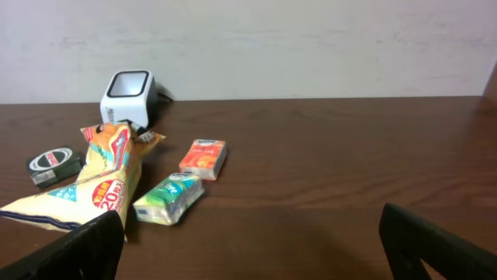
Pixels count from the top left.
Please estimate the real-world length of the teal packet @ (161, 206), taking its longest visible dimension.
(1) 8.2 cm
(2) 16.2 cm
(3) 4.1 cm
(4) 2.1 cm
1

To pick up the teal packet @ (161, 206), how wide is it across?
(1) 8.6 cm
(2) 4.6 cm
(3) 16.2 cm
2

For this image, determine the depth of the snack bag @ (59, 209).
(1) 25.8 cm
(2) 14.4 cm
1

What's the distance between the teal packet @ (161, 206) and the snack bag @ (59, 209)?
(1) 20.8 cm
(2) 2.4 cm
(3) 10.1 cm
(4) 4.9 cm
3

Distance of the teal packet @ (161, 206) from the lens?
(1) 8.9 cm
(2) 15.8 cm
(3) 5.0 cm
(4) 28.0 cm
4

